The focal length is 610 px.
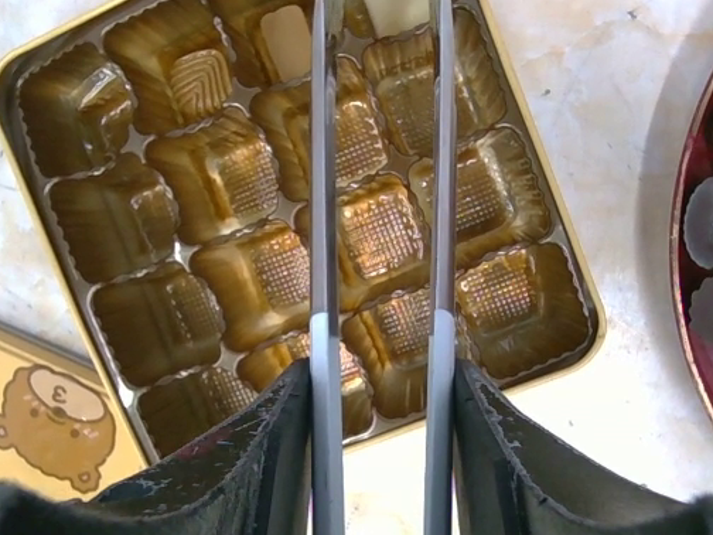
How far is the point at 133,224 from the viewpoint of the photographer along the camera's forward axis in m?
0.25

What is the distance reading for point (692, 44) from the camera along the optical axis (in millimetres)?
245

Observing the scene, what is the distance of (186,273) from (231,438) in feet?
0.53

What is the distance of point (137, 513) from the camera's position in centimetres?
6.3

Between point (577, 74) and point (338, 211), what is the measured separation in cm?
11.6

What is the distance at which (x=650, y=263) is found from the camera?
0.26m

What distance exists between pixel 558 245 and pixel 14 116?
205mm

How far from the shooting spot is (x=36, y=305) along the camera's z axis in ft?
1.00

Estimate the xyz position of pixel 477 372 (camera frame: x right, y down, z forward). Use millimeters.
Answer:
(26, 23, 129)

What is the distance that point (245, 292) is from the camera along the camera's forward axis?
9.94 inches

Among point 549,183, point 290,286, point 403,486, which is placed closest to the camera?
point 549,183

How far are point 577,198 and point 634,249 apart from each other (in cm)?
3.3

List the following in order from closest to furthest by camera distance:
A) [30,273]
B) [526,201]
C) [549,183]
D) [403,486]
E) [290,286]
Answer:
[549,183]
[526,201]
[290,286]
[403,486]
[30,273]

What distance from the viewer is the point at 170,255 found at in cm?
24.3

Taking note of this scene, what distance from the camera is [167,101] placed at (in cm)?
25.0

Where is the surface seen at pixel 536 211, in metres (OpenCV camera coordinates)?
(0.067, -0.021, 0.222)

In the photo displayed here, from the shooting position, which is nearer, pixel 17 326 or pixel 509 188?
pixel 509 188

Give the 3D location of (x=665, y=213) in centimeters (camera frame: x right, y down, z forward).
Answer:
(13.2, -2.3, 25.2)

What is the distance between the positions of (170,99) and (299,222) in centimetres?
7.1

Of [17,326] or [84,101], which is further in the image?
[17,326]

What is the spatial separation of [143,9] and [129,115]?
41 millimetres

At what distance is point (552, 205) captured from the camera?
207mm

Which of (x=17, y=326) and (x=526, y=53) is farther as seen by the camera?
(x=17, y=326)
